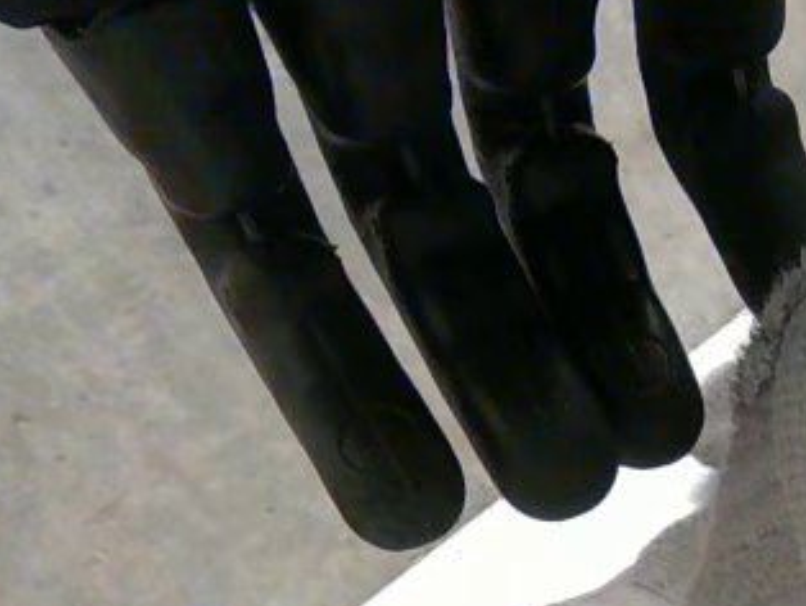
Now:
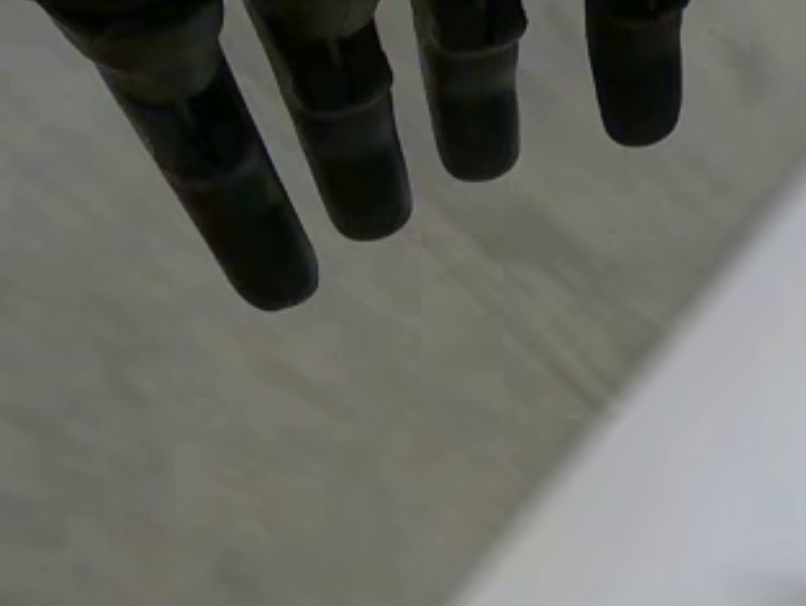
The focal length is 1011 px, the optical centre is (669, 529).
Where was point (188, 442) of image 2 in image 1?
[73, 505]
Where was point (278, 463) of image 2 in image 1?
[145, 537]
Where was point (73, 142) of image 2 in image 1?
[47, 257]
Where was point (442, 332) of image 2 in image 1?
[310, 461]
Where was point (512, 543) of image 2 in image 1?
out of view
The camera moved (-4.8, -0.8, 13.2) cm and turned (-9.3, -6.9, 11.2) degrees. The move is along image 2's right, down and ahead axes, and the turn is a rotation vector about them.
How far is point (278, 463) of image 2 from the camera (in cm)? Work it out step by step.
In image 1: (145, 537)
Lens distortion: small
Without the rotation = (145, 537) rotated by (9.3, 6.9, -11.2) degrees = (284, 462)
Shift in x = 284 − 278 = 6 px, too small to triangulate
Depth by eye ≈ 50.6 cm
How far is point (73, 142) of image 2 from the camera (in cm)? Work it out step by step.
In image 1: (47, 257)
Lens distortion: too large to triangulate
Depth by eye ≈ 45.4 cm
